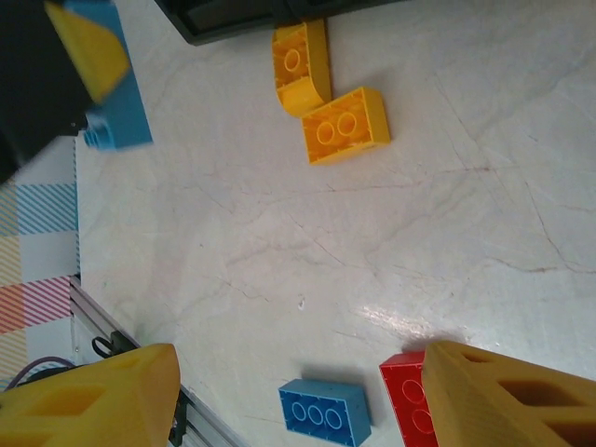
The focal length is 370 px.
If this photo were printed on thin paper and held up to a light, would the red lego at [402, 370] look to the right or left of the yellow lego at [301, 58] when seen from the back?
A) left B) right
Answer:
A
If a person has spotted the red lego at [402, 370], is looking leftward in the picture the right advice for finding the yellow lego at [301, 58]?
A) no B) yes
Answer:
B
If a loop walks image rows from top to bottom, which of the yellow lego at [301, 58] or the red lego at [402, 370] does it hit first?
A) the red lego B) the yellow lego
Answer:
B
